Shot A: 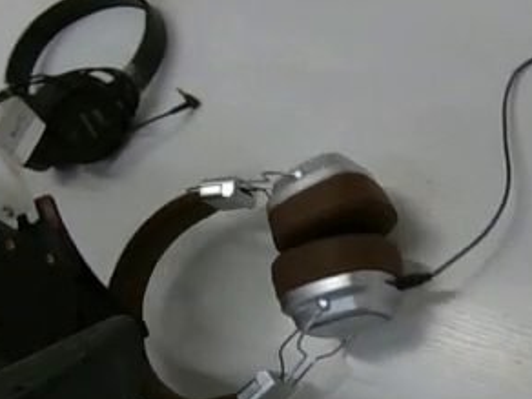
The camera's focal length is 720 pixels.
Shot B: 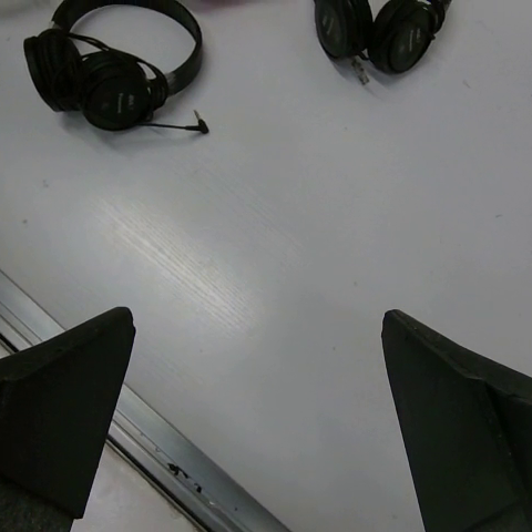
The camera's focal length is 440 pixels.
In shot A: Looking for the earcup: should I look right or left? right
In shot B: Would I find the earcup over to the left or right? left
